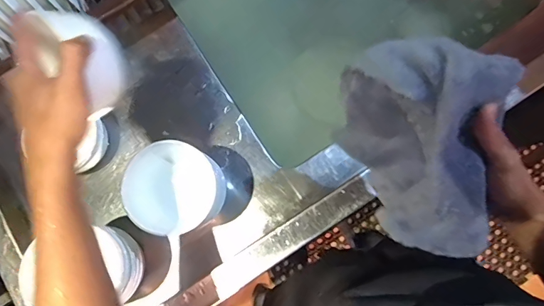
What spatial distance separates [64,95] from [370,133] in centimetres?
26.9

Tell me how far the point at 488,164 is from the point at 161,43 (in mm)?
506

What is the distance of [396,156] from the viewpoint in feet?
1.27

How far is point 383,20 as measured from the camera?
67.7 centimetres

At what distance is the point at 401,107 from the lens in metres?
0.35

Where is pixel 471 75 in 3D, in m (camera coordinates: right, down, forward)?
(0.148, -0.058, 0.299)

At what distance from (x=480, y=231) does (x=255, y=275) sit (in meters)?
0.28

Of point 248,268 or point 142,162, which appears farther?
point 248,268

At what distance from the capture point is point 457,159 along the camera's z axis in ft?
1.04

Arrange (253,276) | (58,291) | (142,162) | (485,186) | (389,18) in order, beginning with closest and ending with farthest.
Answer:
(58,291) < (485,186) < (142,162) < (253,276) < (389,18)

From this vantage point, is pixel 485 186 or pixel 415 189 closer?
pixel 485 186

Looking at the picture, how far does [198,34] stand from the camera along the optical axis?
0.83m

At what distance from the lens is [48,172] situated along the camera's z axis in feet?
0.99

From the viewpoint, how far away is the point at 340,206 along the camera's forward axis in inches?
21.05

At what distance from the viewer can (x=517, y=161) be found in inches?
12.61

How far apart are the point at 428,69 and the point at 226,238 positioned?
1.209 ft

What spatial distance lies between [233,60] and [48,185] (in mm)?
594

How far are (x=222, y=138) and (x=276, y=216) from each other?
0.14 meters

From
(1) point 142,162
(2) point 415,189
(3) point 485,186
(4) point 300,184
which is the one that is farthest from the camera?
(4) point 300,184

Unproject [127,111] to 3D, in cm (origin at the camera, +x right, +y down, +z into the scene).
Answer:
(-22.1, -6.4, 60.8)

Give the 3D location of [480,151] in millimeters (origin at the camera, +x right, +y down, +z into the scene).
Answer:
(165, -1, 319)

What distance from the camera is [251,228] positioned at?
577 millimetres
